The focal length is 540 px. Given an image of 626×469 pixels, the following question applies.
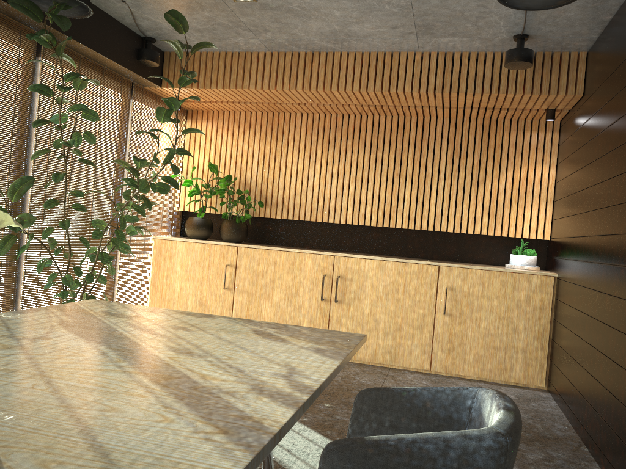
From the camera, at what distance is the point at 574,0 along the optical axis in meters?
3.37

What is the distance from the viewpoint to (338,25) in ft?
17.1

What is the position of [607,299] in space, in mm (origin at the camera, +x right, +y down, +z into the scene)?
(2170, 480, 3998)

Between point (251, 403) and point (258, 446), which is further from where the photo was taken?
point (251, 403)

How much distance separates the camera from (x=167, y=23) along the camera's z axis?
5.54 m

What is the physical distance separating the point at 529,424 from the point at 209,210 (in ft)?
15.7

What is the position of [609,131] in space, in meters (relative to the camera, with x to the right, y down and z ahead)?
(2.37, -0.82, 4.33)

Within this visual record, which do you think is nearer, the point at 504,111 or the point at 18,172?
the point at 18,172

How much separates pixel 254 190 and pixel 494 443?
600 centimetres

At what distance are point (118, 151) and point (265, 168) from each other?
1915 mm

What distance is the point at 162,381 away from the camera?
6.11ft

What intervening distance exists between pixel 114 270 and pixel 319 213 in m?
2.72

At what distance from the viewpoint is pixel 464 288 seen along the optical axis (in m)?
6.09

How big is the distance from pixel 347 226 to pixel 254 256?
4.45ft

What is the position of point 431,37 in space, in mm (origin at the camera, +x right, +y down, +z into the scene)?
(1160, -1933, 5315)

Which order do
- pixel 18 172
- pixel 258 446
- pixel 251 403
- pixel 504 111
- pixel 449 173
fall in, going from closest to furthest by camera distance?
pixel 258 446 < pixel 251 403 < pixel 18 172 < pixel 504 111 < pixel 449 173

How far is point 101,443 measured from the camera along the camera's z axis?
1.32 meters

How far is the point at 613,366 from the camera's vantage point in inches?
147

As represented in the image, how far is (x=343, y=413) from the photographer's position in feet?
14.8

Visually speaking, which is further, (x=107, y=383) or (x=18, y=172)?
(x=18, y=172)

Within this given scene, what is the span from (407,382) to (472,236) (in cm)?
218

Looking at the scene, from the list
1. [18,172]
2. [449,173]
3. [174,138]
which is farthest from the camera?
[174,138]

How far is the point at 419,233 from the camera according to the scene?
276 inches
